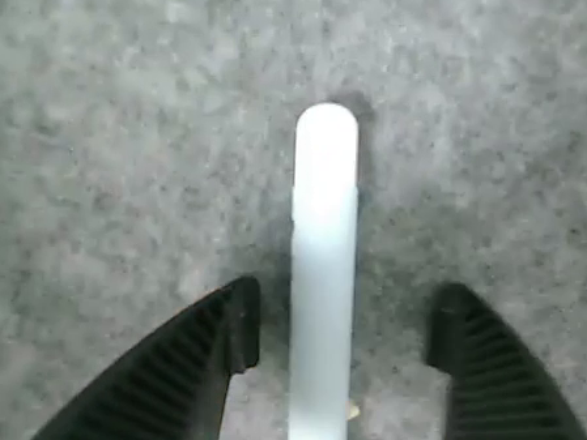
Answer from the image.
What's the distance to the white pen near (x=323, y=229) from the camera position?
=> 11.1 cm
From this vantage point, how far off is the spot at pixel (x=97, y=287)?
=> 11.9 cm
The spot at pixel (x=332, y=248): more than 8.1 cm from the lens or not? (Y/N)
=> Y
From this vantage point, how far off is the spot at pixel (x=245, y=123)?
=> 11.3 cm
